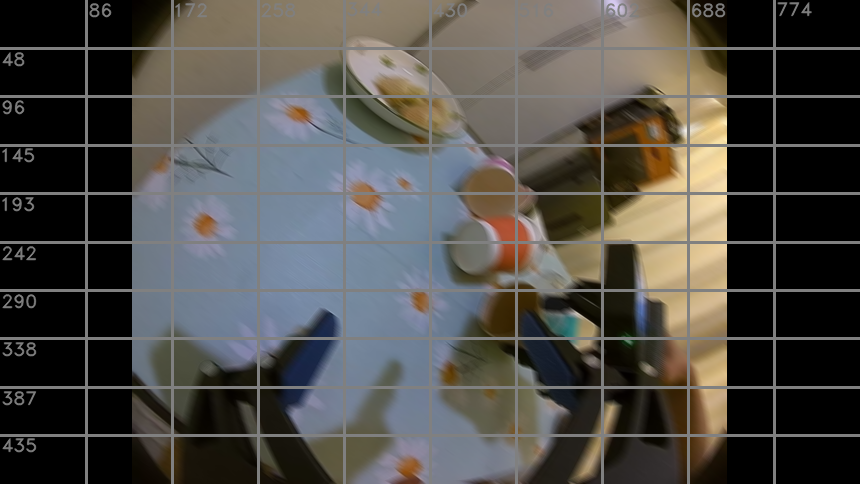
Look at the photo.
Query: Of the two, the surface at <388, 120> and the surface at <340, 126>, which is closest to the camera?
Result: The surface at <340, 126>.
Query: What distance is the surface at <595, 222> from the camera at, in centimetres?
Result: 106.6 cm.
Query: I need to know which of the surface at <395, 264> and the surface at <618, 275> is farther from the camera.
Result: The surface at <395, 264>.
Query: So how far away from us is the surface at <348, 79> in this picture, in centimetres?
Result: 18.8 cm.
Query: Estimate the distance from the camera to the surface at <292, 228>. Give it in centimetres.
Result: 13.9 cm.
